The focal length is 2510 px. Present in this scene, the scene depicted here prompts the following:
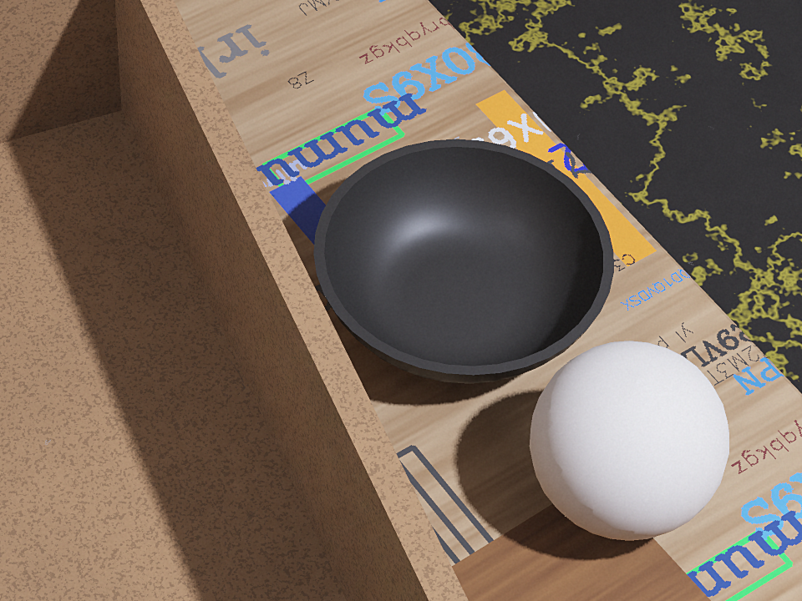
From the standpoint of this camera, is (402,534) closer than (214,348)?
Yes

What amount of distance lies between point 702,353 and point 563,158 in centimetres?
8.1

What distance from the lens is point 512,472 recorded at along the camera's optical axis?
2.275 feet

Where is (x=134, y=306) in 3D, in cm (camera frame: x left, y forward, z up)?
(7.6, 71.8, -0.2)

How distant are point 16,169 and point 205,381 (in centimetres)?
9.6

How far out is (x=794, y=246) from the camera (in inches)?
72.43

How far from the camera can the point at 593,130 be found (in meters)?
1.899

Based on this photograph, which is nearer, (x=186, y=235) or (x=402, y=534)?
(x=402, y=534)

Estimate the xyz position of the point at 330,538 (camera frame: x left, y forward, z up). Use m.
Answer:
(0.019, 0.660, -0.063)

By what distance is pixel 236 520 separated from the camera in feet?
2.219

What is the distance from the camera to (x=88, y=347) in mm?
709

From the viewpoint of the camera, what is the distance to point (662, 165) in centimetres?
188.1

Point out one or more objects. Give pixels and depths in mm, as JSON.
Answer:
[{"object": "ball", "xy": [629, 440], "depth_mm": 643}]

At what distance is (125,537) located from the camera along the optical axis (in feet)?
2.202

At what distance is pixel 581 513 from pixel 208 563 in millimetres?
100

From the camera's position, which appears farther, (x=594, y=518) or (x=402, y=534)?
(x=594, y=518)

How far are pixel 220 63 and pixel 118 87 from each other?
0.131 feet

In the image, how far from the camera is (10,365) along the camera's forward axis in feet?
2.309
